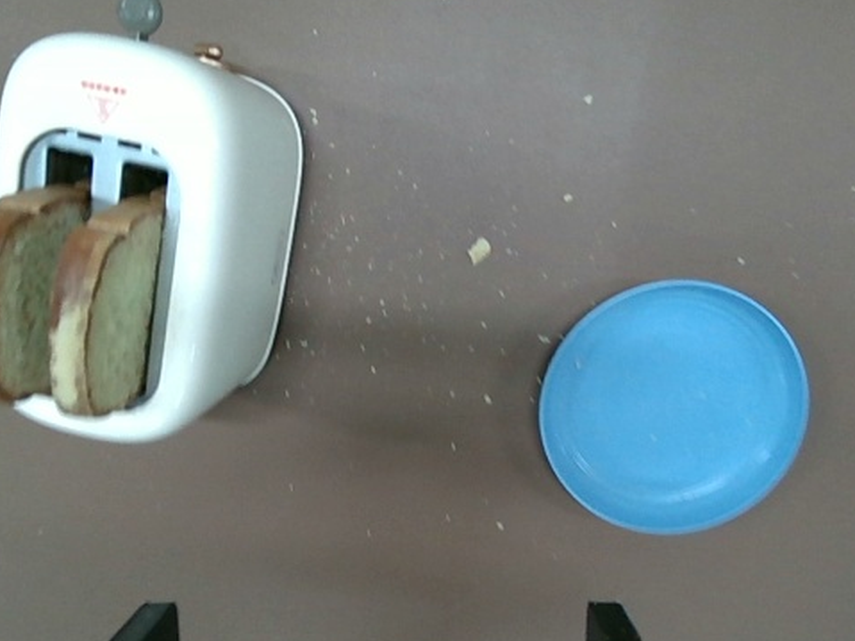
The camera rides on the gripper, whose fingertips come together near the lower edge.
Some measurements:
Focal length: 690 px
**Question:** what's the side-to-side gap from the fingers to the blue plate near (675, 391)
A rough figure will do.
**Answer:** right by 8 in

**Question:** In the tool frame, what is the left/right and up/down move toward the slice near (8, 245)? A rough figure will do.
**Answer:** left by 7 in, up by 4 in

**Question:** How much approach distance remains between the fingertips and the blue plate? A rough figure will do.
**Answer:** 15 in

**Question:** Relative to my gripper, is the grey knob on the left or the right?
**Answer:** left

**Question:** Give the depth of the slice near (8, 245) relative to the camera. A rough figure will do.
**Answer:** 12 in

